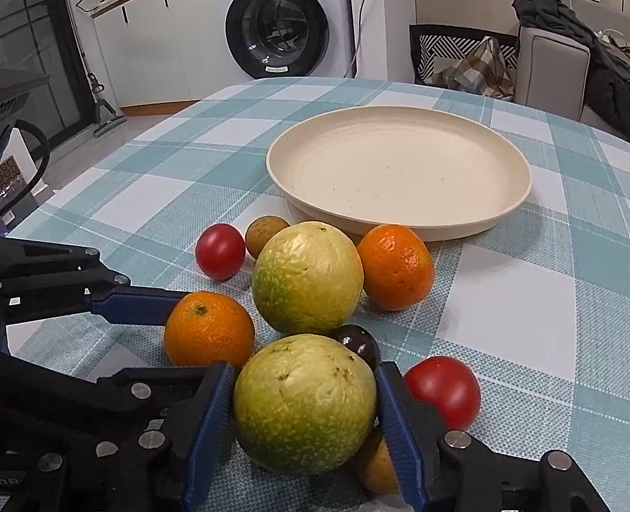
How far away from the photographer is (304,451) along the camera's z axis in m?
0.090

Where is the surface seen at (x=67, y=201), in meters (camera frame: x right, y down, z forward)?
(-0.269, -0.065, 0.319)

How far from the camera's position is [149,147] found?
39.0 cm

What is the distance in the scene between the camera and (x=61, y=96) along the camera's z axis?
5.649 ft

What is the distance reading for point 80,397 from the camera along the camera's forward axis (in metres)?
0.085

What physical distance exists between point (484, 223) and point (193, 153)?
292 mm

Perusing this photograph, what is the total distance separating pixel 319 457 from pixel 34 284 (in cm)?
13.3

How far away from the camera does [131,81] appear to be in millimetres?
1864

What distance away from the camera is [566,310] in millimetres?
160

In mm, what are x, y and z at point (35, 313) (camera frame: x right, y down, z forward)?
(-122, 22, 120)

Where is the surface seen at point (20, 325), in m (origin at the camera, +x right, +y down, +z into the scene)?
(-0.211, 0.044, 0.188)

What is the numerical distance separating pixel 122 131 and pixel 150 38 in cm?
63.0

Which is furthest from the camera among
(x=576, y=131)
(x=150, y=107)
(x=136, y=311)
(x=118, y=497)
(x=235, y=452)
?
(x=150, y=107)

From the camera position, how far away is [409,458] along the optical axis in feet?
0.235

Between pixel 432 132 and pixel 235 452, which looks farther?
pixel 432 132

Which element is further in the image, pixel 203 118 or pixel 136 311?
pixel 203 118

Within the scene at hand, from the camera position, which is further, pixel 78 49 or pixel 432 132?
pixel 78 49

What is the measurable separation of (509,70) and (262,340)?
1.742 m

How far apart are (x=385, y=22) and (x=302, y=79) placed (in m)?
0.852

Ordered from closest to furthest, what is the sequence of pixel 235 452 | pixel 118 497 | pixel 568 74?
pixel 118 497 < pixel 235 452 < pixel 568 74

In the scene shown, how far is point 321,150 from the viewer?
301 mm

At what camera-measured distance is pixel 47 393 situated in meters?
0.079

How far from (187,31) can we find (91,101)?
3.153ft
